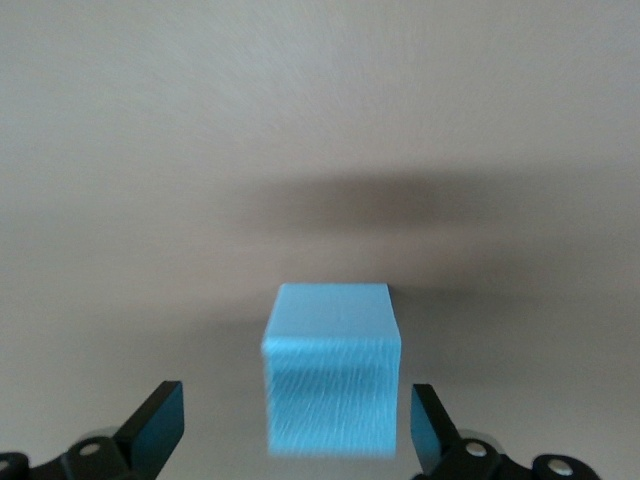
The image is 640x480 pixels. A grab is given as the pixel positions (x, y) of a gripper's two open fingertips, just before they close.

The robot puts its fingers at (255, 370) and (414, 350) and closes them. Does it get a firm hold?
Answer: Yes

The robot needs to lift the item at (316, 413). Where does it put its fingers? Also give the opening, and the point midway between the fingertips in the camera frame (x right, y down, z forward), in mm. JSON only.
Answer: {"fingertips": [[254, 358], [411, 358]], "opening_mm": 81, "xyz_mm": [5, 59, 200]}

